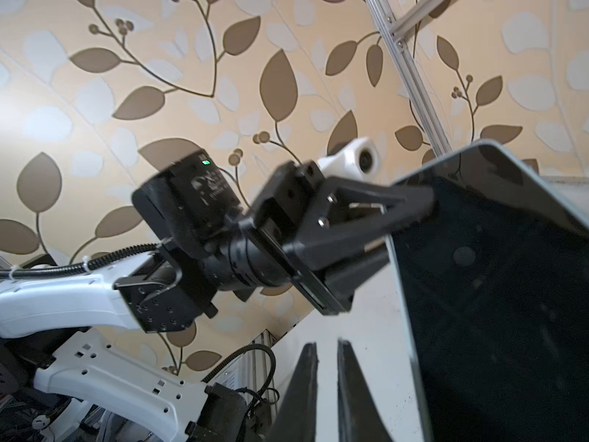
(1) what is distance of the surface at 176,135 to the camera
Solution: ~23.2 inches
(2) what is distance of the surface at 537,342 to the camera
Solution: ~2.7 inches
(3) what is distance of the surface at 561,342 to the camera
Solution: ~2.5 inches
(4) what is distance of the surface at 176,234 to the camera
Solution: ~8.0 inches
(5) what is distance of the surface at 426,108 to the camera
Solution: ~25.8 inches
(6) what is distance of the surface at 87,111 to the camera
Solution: ~21.7 inches
